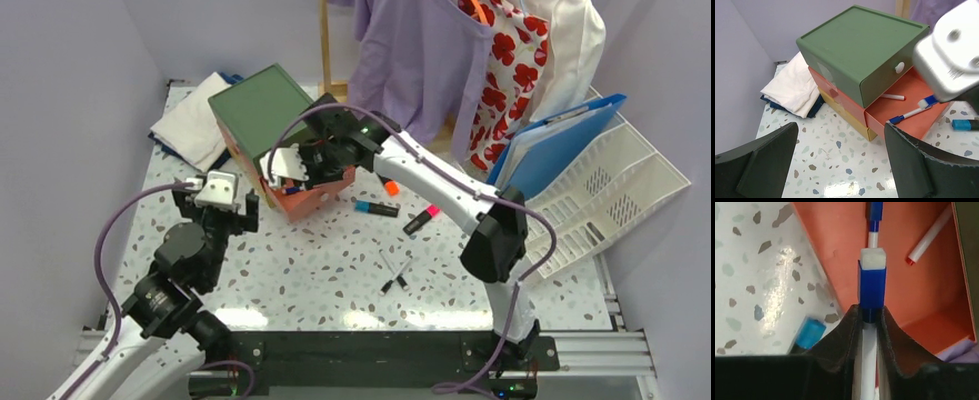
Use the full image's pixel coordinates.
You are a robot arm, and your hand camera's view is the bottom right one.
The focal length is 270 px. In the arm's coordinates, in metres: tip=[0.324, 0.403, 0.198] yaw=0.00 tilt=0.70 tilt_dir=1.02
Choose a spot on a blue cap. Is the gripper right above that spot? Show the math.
Blue cap: pixel (872, 282)
Going straight down, the gripper lands at: (869, 311)
Gap right in the picture ≈ -0.004 m
Gap up in the picture ≈ 0.021 m
Picture right, in the arm's axes = (cos(yaw), sin(yaw)) = (cos(0.00), sin(0.00)) = (1.000, 0.000)
Picture up, in the arm's axes = (-sin(yaw), cos(yaw)) = (0.000, 1.000)
Move = gap right · picture right + gap up · picture up = -0.004 · (1.000, 0.000) + 0.021 · (0.000, 1.000) = (-0.004, 0.021) m
Target = tip + move = (0.324, 0.403) + (-0.004, 0.021) = (0.320, 0.424) m
Length of the move = √((-0.004)² + 0.021²) = 0.021 m
Lined up (within 0.02 m)? 0.021 ≥ 0.02, so no
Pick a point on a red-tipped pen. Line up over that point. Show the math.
Red-tipped pen: pixel (924, 244)
Going straight down, the gripper lands at: (869, 311)
Gap right in the picture ≈ 0.097 m
Gap up in the picture ≈ 0.016 m
Picture right, in the arm's axes = (cos(yaw), sin(yaw)) = (cos(0.00), sin(0.00)) = (1.000, 0.000)
Picture up, in the arm's axes = (-sin(yaw), cos(yaw)) = (0.000, 1.000)
Move = gap right · picture right + gap up · picture up = 0.097 · (1.000, 0.000) + 0.016 · (0.000, 1.000) = (0.097, 0.016) m
Target = tip + move = (0.324, 0.403) + (0.097, 0.016) = (0.421, 0.419) m
Length of the move = √(0.097² + 0.016²) = 0.098 m
Lined up before the move (within 0.02 m)? 0.098 ≥ 0.02, so no
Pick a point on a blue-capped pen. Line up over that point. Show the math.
Blue-capped pen: pixel (876, 213)
Going straight down, the gripper lands at: (869, 311)
Gap right in the picture ≈ 0.045 m
Gap up in the picture ≈ 0.047 m
Picture right, in the arm's axes = (cos(yaw), sin(yaw)) = (cos(0.00), sin(0.00)) = (1.000, 0.000)
Picture up, in the arm's axes = (-sin(yaw), cos(yaw)) = (0.000, 1.000)
Move = gap right · picture right + gap up · picture up = 0.045 · (1.000, 0.000) + 0.047 · (0.000, 1.000) = (0.045, 0.047) m
Target = tip + move = (0.324, 0.403) + (0.045, 0.047) = (0.369, 0.450) m
Length of the move = √(0.045² + 0.047²) = 0.065 m
Lined up before the move (within 0.02 m)? 0.065 ≥ 0.02, so no
